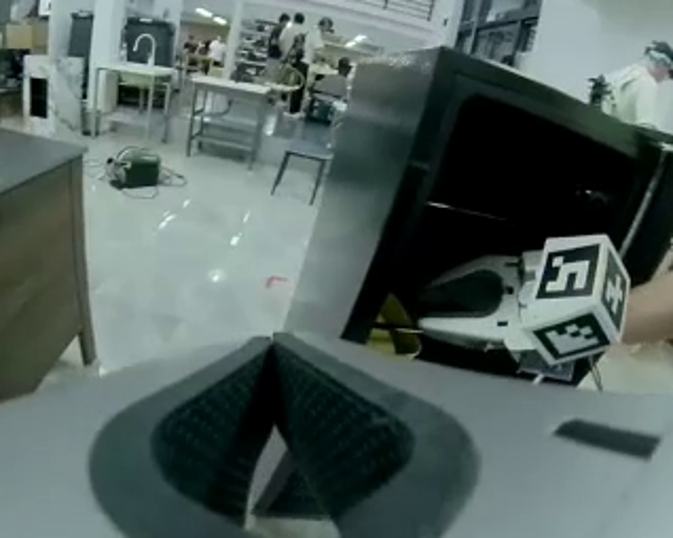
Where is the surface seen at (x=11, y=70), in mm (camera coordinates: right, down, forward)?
(-3706, -2057, 1985)

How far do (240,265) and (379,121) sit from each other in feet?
4.80

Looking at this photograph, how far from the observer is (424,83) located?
270 mm

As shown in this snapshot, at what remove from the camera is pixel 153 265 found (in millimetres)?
1482

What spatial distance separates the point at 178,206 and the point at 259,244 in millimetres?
680

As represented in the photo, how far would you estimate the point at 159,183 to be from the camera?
2.22 m

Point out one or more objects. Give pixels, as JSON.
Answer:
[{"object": "fridge", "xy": [502, 195]}]

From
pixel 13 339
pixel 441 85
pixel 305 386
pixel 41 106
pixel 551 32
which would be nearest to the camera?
pixel 305 386

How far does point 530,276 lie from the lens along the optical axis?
0.976 ft

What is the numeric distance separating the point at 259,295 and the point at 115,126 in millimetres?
3032

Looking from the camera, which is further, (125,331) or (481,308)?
(125,331)

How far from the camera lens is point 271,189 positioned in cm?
265.8

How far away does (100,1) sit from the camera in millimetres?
1919

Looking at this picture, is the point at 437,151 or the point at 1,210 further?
the point at 1,210

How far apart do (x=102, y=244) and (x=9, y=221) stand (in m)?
1.24

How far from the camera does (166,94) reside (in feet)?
9.01

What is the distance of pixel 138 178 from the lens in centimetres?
205.3

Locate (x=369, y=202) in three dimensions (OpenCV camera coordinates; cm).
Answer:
(4.2, -8.1, 39.2)
